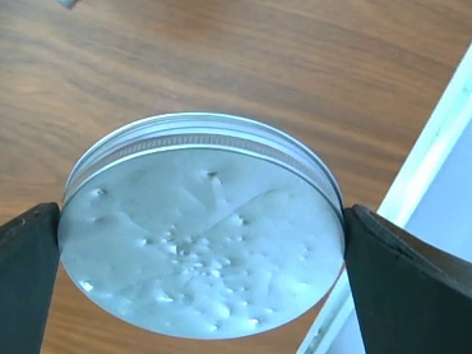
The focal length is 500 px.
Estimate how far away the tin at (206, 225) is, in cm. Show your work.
Actual size ≈ 7.7 cm
Opposite edges: (60, 225), (342, 225)
Size in pixels = 342 − 60 = 282 px
Distance = focal length × actual size ÷ size in pixels = 500 × 7.7 ÷ 282 = 13.7 cm
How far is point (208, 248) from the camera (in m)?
0.140
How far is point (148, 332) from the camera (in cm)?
40.9
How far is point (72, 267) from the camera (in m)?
0.145
